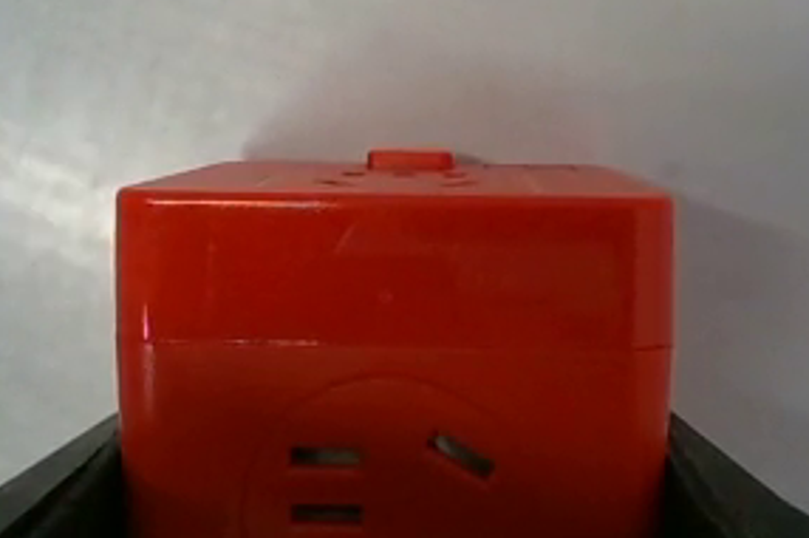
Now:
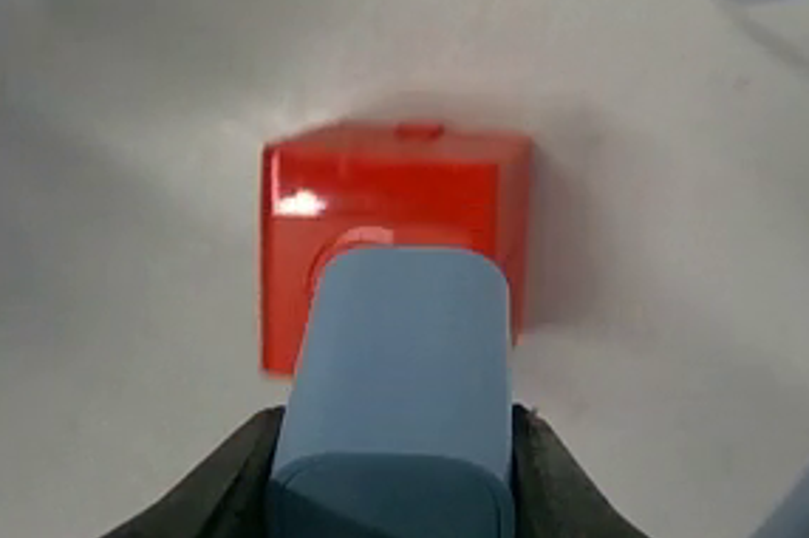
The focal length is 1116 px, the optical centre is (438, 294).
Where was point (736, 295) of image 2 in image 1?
hidden
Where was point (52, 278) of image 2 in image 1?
out of view
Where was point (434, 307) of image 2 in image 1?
moved
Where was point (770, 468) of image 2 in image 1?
out of view
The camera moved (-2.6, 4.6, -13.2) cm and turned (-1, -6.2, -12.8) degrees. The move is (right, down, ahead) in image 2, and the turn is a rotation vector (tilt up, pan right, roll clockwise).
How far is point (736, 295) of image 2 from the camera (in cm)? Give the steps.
Match in image 1: hidden, so can't triangulate
Depth by eye: about 31.0 cm
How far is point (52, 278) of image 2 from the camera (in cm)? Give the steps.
Match in image 1: out of view, so can't triangulate
Depth by eye: about 35.8 cm
